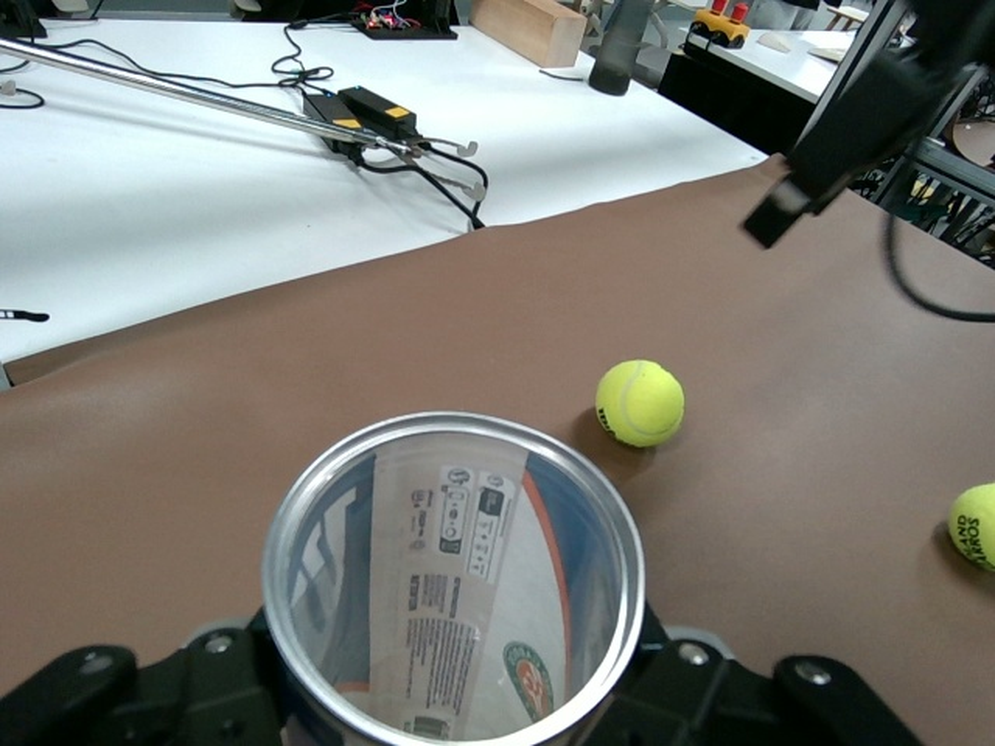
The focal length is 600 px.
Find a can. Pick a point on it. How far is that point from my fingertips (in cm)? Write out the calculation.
Where the fingertips would meet: pixel (464, 607), depth ≈ 16.4 cm
Can: pixel (454, 568), depth ≈ 17.1 cm
Ahead = object depth - fingertip depth = 17.1 - 16.4 = 0.7 cm
Right of the fingertips ≈ -0.3 cm
Down from the fingertips ≈ -0.9 cm
Straight-line distance = sqrt(ahead^2 + right^2 + down^2) = sqrt(0.7^2 + (-0.3)^2 + (-0.9)^2) = 1.2 cm
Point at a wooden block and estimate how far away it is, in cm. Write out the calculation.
Pixel: (540, 30)
Edge pixels: (485, 33), (582, 33)
Apparent size = 582 - 485 = 97 px
Real size ≈ 19.8 cm
Distance = focal length * real size / apparent size = 600 * 19.8 / 97 = 122.5 cm
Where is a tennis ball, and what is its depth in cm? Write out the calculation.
Pixel: (638, 400)
Edge pixels: (596, 404), (683, 404)
Apparent size = 683 - 596 = 87 px
Real size ≈ 6.5 cm
Distance = focal length * real size / apparent size = 600 * 6.5 / 87 = 44.8 cm
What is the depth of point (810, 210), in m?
0.32
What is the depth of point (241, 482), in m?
0.38
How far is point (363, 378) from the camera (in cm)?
46.5
